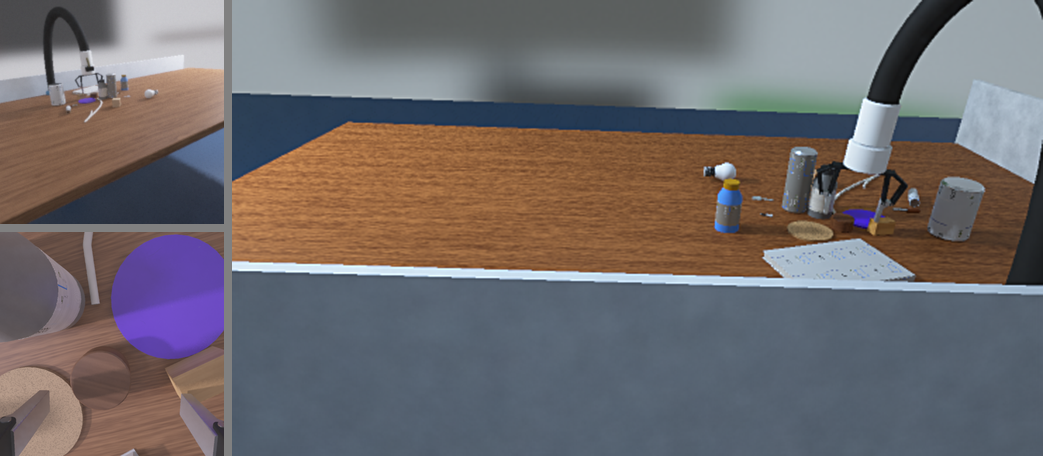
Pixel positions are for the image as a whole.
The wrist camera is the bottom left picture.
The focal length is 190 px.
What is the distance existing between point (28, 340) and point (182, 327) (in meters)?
0.126

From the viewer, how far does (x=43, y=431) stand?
0.168 metres

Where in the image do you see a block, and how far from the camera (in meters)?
[205, 374], 0.128 meters

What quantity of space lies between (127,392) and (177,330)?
62 millimetres

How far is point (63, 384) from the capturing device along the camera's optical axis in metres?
0.161

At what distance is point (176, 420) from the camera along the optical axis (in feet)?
0.535

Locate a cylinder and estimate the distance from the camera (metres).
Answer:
(101, 378), 0.137 metres

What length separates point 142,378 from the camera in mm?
160

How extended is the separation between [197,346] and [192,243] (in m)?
0.077

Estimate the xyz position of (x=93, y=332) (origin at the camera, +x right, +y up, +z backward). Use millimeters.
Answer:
(-15, 10, -158)

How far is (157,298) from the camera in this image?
147 mm

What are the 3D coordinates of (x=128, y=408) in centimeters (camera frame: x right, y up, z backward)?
(1.5, -5.5, -16.5)

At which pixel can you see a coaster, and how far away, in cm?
(57, 422), 16.6 cm

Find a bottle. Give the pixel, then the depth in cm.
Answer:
[28, 289], 7.4 cm

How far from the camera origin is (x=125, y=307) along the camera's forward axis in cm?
14.9

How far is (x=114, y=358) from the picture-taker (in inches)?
5.30

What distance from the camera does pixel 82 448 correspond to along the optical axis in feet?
0.566

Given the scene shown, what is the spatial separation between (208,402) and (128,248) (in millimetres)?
141
